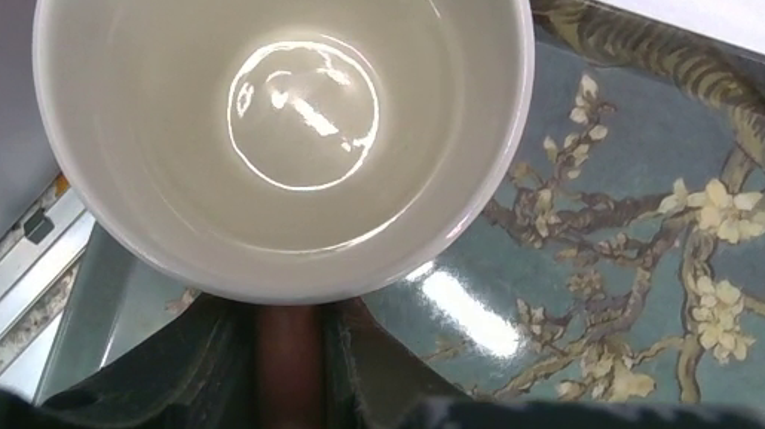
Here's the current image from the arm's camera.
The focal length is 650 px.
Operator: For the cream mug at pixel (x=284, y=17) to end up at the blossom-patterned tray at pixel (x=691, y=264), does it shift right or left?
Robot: Right
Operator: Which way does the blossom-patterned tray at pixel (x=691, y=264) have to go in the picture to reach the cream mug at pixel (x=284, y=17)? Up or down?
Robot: Up
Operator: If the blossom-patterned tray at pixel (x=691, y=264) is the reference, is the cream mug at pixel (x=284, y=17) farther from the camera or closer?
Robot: Closer
